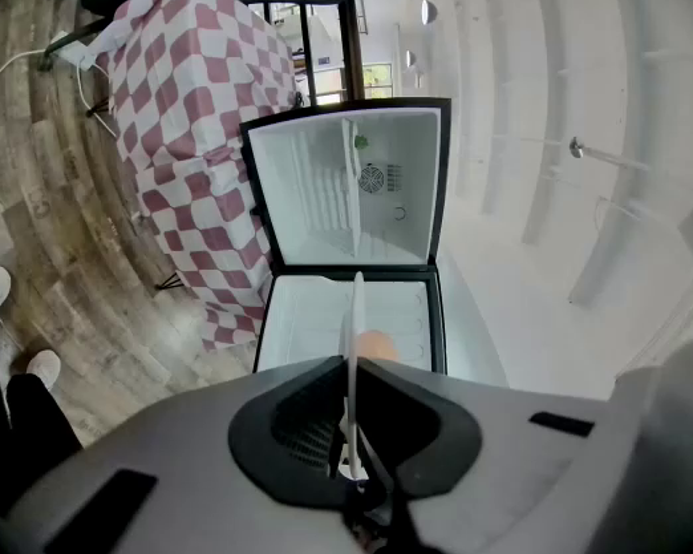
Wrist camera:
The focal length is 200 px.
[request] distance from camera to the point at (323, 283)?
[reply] 0.51 m
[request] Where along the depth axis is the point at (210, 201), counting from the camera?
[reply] 0.38 m
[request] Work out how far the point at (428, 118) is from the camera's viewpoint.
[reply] 0.34 m
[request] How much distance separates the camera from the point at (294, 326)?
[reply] 0.50 m
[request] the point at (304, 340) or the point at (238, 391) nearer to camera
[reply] the point at (238, 391)
